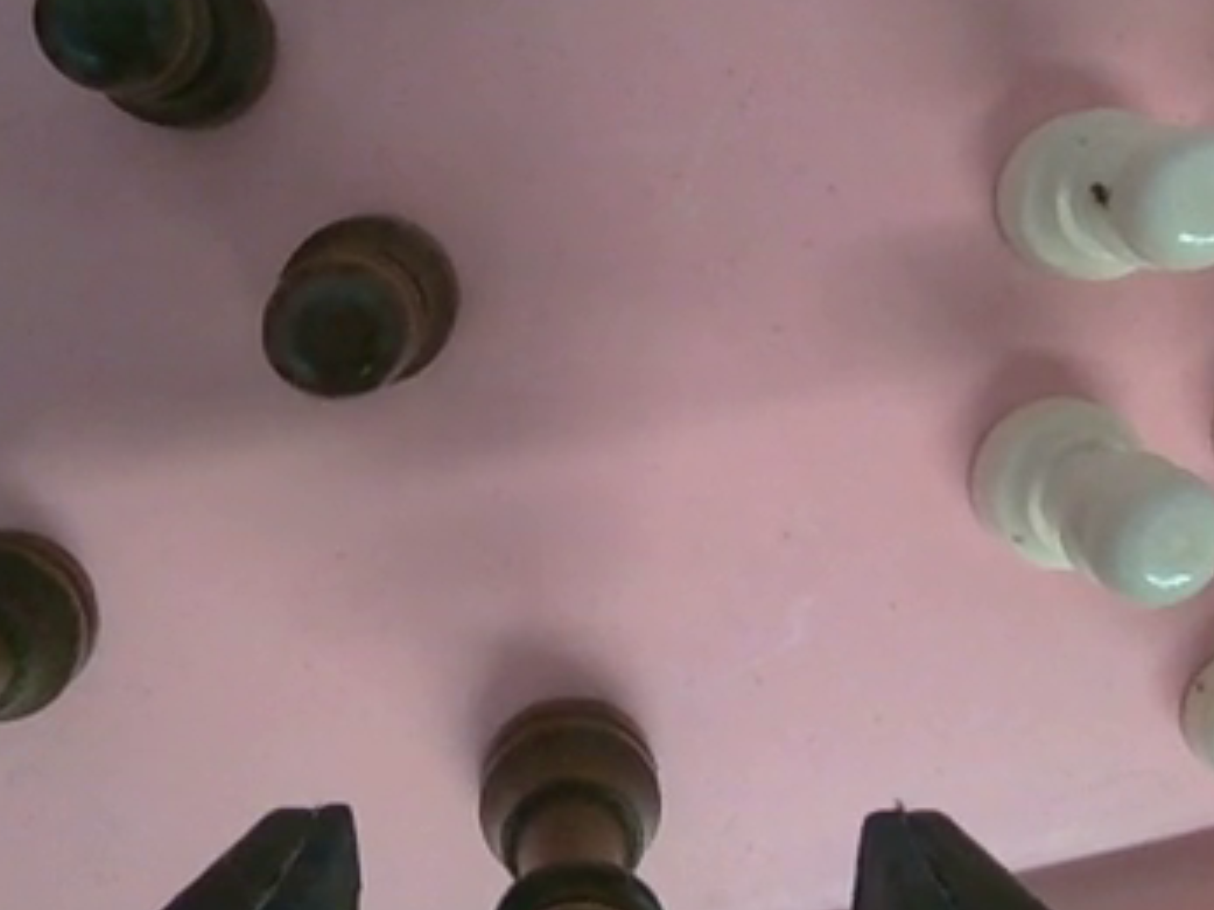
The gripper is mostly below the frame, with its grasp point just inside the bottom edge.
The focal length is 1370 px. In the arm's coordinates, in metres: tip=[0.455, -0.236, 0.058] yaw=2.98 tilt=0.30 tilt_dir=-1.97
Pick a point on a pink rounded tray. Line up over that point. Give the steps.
Pink rounded tray: pixel (687, 463)
Going straight down, the gripper lands at: (603, 832)
Offset right in the picture: about 0.010 m
Offset up in the picture: about 0.023 m
Picture right, in the arm's axes = (cos(yaw), sin(yaw)) = (cos(2.98), sin(2.98)) = (-0.987, 0.161)
Picture up, in the arm's axes = (-sin(yaw), cos(yaw)) = (-0.161, -0.987)
Move = offset right * picture right + offset up * picture up = 0.010 * (-0.987, 0.161) + 0.023 * (-0.161, -0.987) = (-0.014, -0.021) m
New position = tip + move = (0.455, -0.236) + (-0.014, -0.021) = (0.441, -0.257) m
Distance to move = sqrt((-0.014)^2 + (-0.021)^2) = 0.025 m
Already lined up (within 0.02 m)? 0.025 >= 0.02, so no
